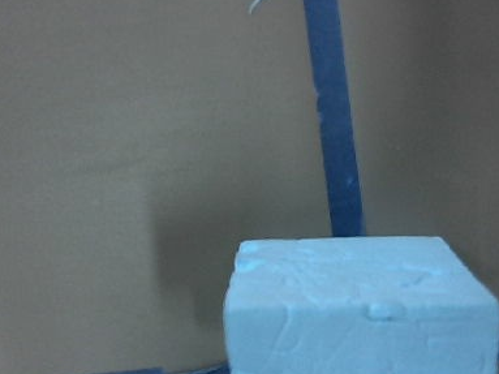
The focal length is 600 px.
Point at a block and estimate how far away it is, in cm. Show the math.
Location: (364, 339)
Edges: (229, 360), (497, 360)
Apparent span = 497 - 229 = 268 px
Real span: about 5.6 cm
Distance = focal length * real span / apparent span = 600 * 5.6 / 268 = 12.5 cm
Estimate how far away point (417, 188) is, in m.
0.180
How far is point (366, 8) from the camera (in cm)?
17.3
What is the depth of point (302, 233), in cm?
18.4
